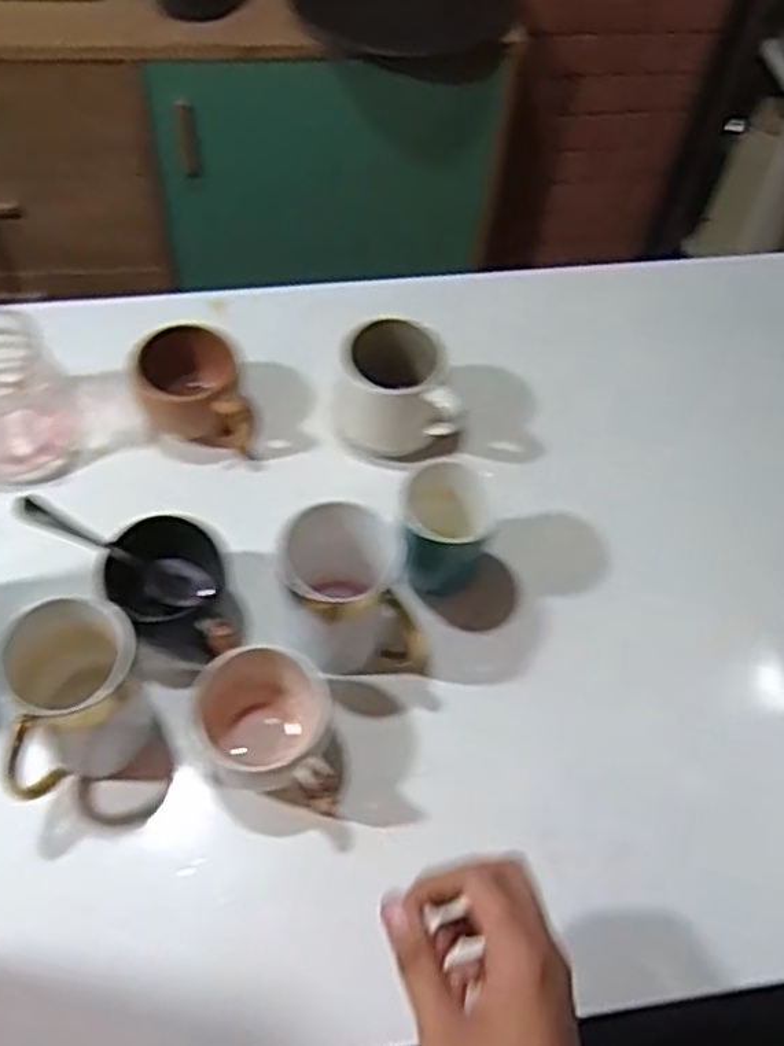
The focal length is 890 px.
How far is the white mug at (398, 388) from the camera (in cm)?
67.4
